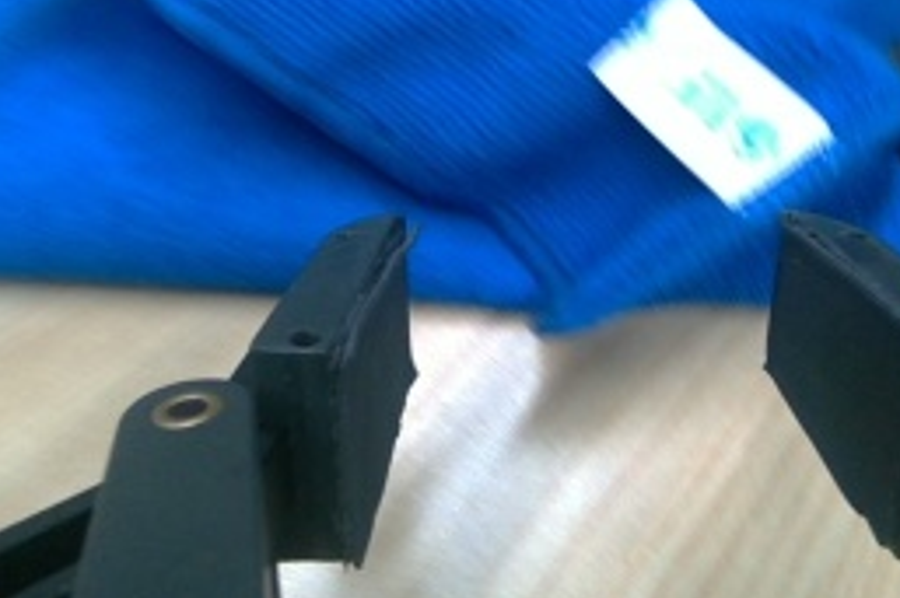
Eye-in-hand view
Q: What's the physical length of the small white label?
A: about 48 millimetres
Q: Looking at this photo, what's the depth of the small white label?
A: about 161 millimetres
